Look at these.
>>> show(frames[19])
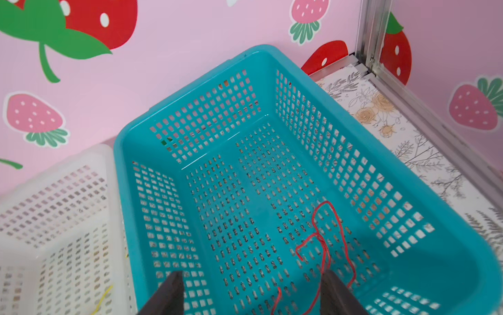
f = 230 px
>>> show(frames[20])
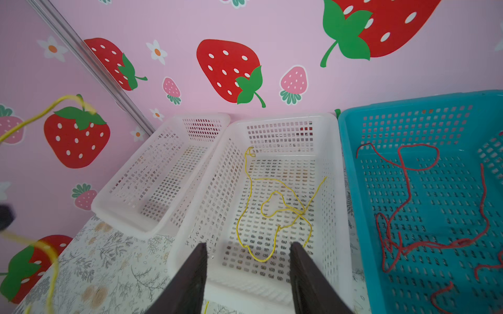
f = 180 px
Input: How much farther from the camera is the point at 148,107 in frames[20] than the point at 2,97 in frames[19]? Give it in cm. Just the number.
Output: 38.0
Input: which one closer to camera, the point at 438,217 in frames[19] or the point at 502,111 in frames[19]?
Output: point at 438,217 in frames[19]
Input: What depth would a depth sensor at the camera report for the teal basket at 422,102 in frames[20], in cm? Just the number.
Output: 32.8
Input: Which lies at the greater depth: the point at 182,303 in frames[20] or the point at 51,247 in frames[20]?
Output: point at 51,247 in frames[20]
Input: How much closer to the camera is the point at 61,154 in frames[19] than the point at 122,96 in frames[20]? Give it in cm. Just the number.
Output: 27.3
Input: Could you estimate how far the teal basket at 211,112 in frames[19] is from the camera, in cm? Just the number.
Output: 36.5
